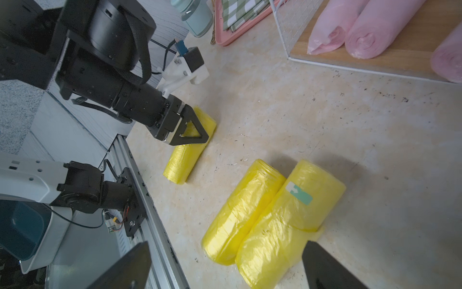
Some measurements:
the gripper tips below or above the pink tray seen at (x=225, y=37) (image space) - below
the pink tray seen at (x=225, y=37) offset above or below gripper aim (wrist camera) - up: 148 mm
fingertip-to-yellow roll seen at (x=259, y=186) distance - 107 mm
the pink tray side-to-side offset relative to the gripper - left: 10 mm
